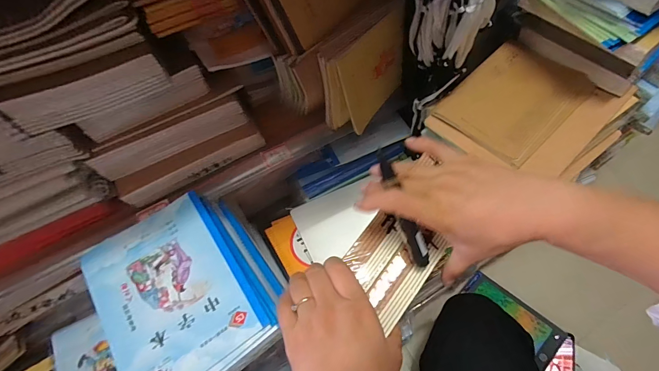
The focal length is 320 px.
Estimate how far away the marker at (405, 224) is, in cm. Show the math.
Edges: (380, 149), (425, 266)
True size across the line of sight: about 11.8 cm
Apparent size = sqrt((425 - 380)^2 + (266 - 149)^2) = 125 px
Depth = focal length * true size / apparent size = 320 * 11.8 / 125 = 30.2 cm
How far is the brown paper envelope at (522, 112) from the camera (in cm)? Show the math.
Edges: (430, 114), (594, 86)
True size across the line of sight: about 23.6 cm
Apparent size = sqrt((594 - 430)^2 + (114 - 86)^2) = 166 px
Depth = focal length * true size / apparent size = 320 * 23.6 / 166 = 45.5 cm
